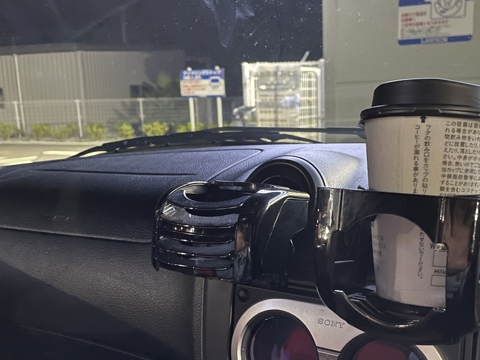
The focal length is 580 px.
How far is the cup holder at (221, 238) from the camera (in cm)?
42.3
